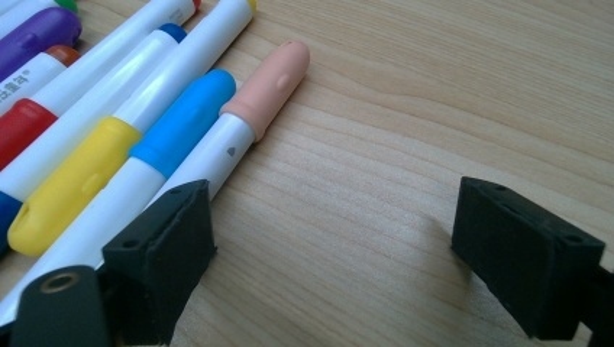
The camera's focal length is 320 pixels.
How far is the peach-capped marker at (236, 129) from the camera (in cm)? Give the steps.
Physical size: about 1.4 cm
Endpoints: (220, 117), (252, 141)
Size in pixels = sqrt((252 - 220)^2 + (141 - 117)^2) = 40 px
Depth = focal length * physical size / size in pixels = 320 * 1.4 / 40 = 11.2 cm
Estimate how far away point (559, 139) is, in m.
0.121
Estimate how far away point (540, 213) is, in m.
0.066
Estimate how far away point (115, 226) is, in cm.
7.8
